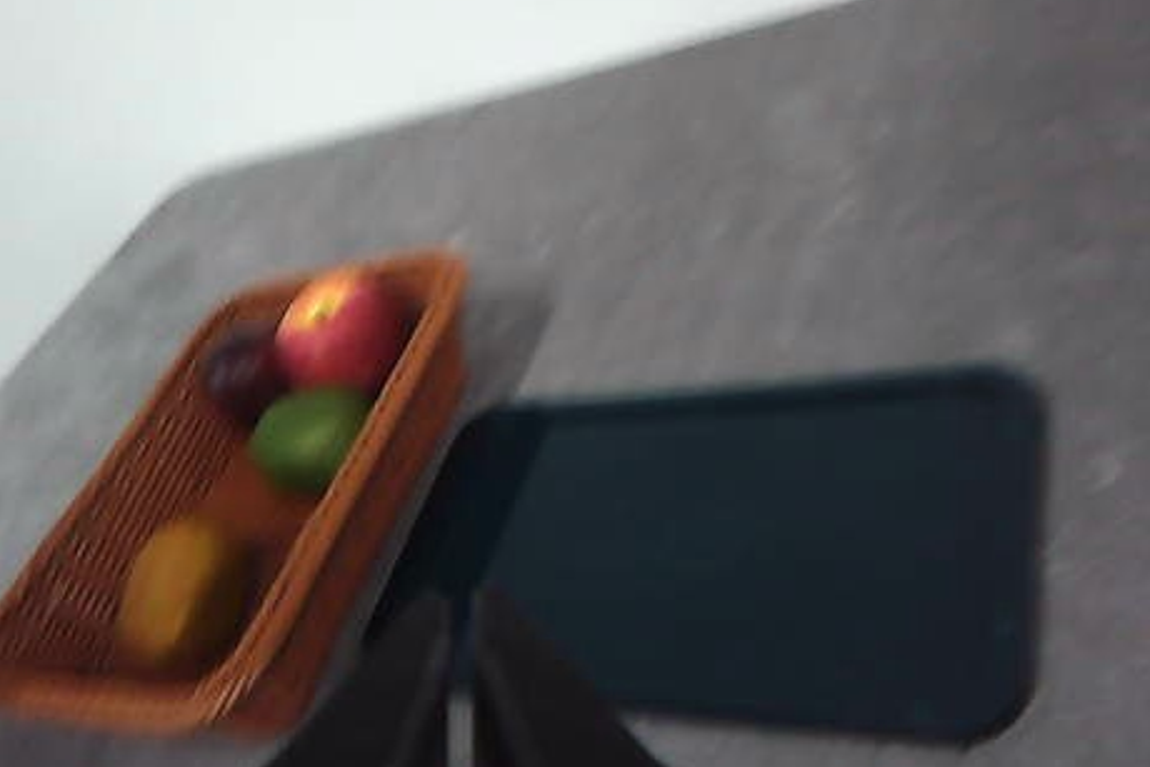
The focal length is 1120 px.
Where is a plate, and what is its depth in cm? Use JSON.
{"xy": [761, 548], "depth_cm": 43.8}
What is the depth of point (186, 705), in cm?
44.4
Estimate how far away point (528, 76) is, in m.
0.87
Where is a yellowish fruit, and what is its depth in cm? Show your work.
Position in the image: (188, 593)
Edge pixels: (165, 669), (202, 518)
Span in the image = √((202 − 165)² + (669 − 518)²) = 155 px
True span ≈ 7.1 cm
Distance from the camera = focal length × true span / span in the image = 1120 × 7.1 / 155 = 51.3 cm
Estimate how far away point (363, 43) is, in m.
0.91
